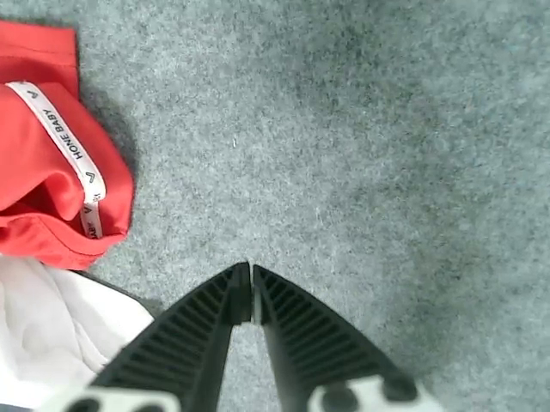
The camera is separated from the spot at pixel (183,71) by 20.2 cm.
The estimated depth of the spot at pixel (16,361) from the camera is 19.2 cm.
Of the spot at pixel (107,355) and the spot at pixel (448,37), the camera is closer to the spot at pixel (448,37).
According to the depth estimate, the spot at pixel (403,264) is 23.1 cm from the camera.
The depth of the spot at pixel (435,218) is 22.2 cm.
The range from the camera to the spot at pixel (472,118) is 20.6 cm.
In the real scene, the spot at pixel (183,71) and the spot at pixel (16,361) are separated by 16.8 cm, point to point.
